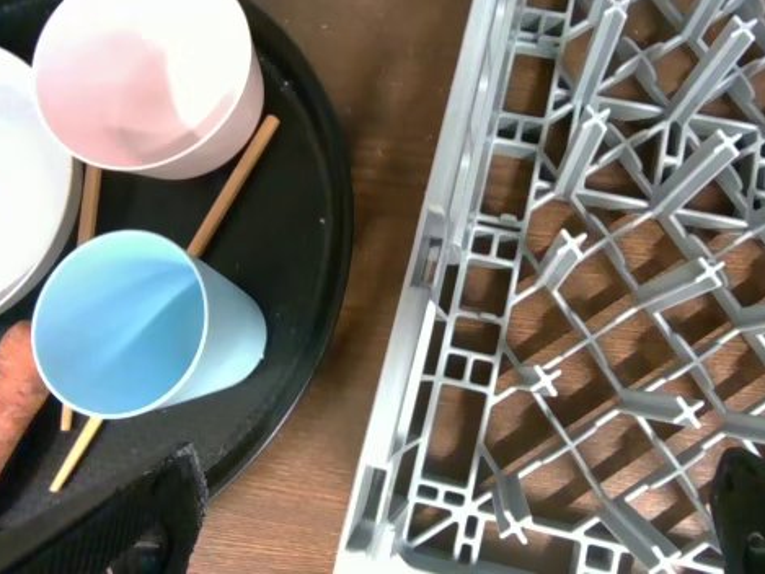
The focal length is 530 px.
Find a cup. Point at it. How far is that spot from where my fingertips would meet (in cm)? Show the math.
Where the fingertips would meet: pixel (449, 474), depth ~ 9.5 cm
Cup: pixel (149, 77), depth ~ 32.3 cm
Forward = object depth - fingertip depth = 32.3 - 9.5 = 22.8 cm
Right of the fingertips ~ -18.5 cm
Down from the fingertips ~ -15.9 cm
Total distance = sqrt(forward**2 + right**2 + down**2) = sqrt(22.8**2 + (-18.5)**2 + (-15.9)**2) = 33.4 cm
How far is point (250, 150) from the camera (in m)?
0.309
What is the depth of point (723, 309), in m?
0.289
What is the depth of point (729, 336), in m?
0.268
